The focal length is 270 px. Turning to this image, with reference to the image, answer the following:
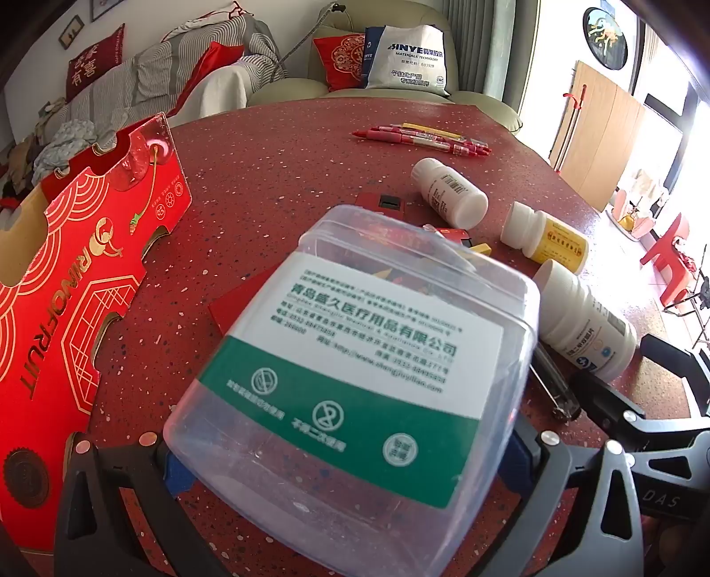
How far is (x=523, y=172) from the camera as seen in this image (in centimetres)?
28.9

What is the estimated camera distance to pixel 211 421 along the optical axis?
0.066m

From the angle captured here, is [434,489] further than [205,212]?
No

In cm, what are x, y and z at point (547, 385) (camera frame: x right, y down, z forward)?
(11.4, 4.6, 11.9)

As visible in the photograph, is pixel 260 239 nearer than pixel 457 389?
No

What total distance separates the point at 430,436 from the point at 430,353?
0.023m

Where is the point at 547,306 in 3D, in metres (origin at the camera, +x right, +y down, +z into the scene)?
(0.110, 0.002, 0.120)

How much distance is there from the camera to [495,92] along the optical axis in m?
0.868

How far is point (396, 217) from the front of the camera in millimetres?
201

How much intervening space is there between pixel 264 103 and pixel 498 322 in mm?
1008

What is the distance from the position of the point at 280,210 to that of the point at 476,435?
22.4 centimetres

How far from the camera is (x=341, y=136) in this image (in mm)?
322

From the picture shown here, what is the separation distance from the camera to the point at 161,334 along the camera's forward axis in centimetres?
15.7

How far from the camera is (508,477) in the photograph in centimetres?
7.0

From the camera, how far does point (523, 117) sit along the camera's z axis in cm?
90.2

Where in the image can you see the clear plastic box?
[355,382]

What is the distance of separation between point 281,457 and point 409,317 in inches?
2.08

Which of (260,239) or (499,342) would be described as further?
(260,239)
